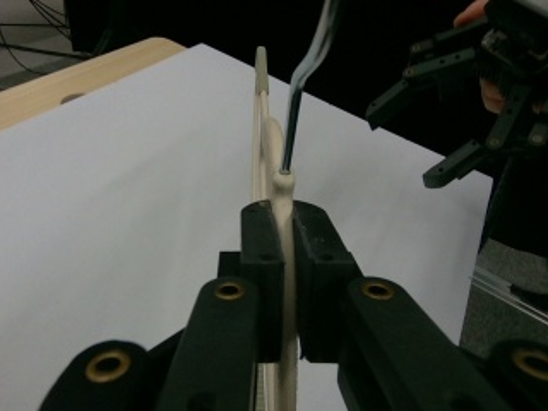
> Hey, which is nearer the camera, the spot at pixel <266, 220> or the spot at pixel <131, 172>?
The spot at pixel <266, 220>.
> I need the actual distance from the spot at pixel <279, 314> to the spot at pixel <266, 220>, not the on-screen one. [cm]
2.6 cm.
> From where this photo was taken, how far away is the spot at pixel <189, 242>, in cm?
34.1 cm.
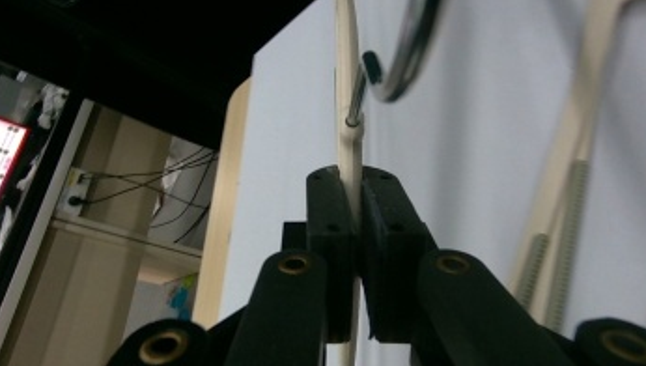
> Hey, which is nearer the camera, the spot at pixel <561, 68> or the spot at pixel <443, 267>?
The spot at pixel <443, 267>.
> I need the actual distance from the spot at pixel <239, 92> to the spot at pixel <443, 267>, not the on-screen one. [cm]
55.3 cm.
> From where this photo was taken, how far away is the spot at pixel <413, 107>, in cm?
29.1 cm.
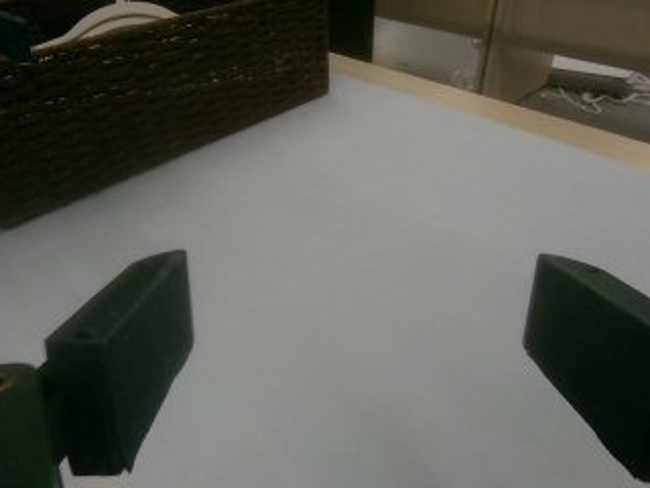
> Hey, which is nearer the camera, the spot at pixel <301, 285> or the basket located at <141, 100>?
The spot at pixel <301, 285>.
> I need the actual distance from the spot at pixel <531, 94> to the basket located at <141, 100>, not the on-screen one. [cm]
208.4 cm.
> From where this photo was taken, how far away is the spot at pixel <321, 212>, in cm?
34.7 cm.
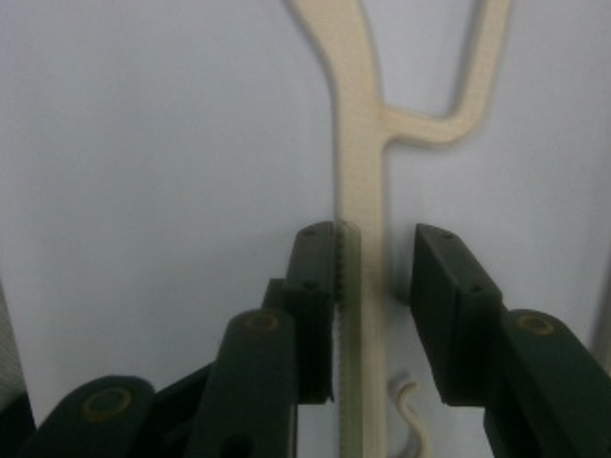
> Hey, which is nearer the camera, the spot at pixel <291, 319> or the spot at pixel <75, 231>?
The spot at pixel <291, 319>.
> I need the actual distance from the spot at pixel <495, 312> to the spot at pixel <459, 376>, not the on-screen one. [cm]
1.3 cm.
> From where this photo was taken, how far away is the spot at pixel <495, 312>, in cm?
6.5 cm.
